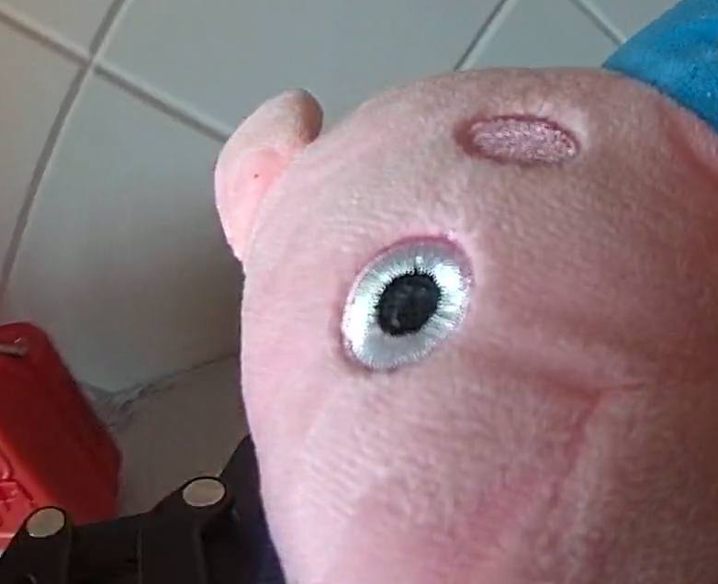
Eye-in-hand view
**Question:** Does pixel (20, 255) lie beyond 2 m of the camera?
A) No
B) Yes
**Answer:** A

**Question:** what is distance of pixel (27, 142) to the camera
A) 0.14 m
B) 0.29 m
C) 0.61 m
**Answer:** C

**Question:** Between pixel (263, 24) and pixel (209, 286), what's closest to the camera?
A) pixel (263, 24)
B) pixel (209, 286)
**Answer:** A

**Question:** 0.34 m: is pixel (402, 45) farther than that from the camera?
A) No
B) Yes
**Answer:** B

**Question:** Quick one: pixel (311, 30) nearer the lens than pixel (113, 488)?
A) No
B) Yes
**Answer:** A

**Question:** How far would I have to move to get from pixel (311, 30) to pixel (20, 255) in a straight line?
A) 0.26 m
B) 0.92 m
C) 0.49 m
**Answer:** C

